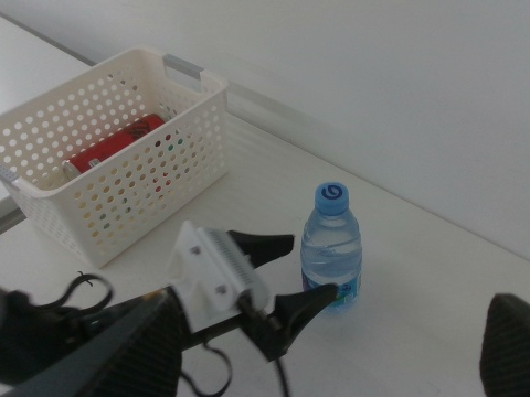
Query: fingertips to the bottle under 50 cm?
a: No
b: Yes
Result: b
